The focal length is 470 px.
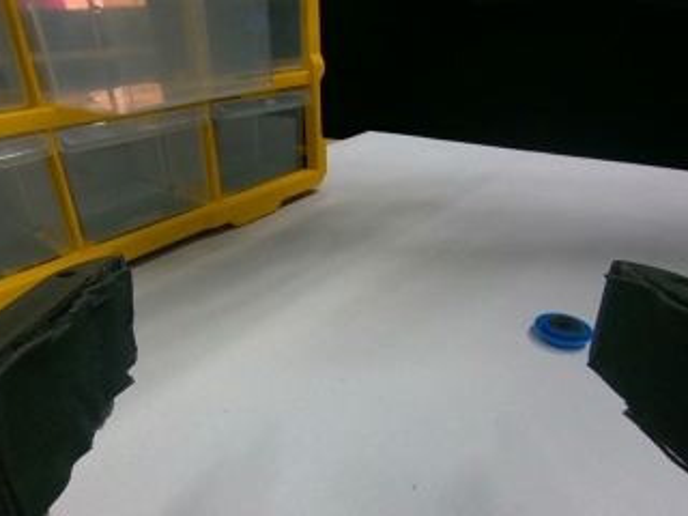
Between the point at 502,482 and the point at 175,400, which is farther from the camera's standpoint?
the point at 175,400

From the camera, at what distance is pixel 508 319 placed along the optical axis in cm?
28.0

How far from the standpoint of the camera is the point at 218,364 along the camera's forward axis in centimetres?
24.3

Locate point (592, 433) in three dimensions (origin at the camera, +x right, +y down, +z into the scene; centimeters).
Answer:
(10.6, 7.5, 20.5)

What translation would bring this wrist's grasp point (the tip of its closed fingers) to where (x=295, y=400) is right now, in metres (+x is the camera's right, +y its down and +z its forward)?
(-0.026, 0.060, 0.106)

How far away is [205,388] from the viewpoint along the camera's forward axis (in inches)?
8.93

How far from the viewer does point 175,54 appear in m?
0.330

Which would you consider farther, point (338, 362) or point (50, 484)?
point (338, 362)

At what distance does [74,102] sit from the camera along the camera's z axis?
280 mm

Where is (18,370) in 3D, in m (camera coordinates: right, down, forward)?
(-0.044, 0.015, 0.060)

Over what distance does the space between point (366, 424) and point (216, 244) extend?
0.221m

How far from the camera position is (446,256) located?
1.158 feet

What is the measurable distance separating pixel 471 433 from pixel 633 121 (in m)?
0.525

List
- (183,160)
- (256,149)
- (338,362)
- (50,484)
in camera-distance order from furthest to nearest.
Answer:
(256,149), (183,160), (338,362), (50,484)

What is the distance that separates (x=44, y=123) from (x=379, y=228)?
0.838 ft

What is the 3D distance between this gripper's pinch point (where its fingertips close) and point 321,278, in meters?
0.212

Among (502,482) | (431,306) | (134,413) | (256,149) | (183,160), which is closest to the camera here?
(502,482)

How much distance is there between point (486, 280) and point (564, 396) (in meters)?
0.111

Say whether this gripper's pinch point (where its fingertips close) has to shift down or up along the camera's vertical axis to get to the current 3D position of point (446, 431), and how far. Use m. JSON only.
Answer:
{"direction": "down", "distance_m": 0.068}

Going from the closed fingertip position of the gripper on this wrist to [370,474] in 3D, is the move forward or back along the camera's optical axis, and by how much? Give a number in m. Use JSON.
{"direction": "forward", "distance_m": 0.071}

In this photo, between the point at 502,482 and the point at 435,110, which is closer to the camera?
the point at 502,482

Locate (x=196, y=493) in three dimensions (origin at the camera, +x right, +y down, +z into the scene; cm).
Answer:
(-5.7, 9.0, 17.5)

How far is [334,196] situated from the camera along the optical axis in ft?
1.563

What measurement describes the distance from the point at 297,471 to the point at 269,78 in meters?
0.327

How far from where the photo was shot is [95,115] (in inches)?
11.43

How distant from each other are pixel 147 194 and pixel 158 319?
111 mm

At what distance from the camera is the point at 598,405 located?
0.219 meters
